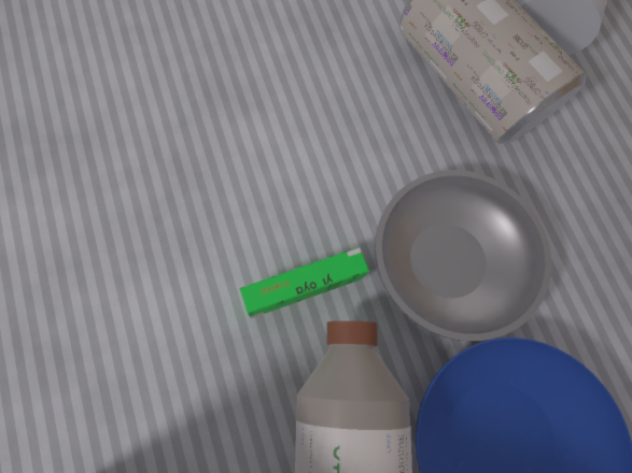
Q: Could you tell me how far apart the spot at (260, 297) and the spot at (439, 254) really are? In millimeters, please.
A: approximately 132 mm
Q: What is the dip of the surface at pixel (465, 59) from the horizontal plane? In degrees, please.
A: approximately 62 degrees
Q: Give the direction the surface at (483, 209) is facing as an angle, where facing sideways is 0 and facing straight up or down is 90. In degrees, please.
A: approximately 53 degrees
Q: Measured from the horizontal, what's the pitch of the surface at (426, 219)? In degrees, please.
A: approximately 24 degrees
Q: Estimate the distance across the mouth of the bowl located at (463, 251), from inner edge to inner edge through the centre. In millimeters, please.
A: approximately 104 mm
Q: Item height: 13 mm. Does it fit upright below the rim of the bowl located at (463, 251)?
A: yes
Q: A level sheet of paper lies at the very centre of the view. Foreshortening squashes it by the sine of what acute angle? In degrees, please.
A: approximately 74 degrees
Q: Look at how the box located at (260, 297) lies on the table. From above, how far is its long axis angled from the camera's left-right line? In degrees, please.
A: approximately 20 degrees
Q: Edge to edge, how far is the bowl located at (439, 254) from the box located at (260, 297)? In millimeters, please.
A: approximately 6 mm
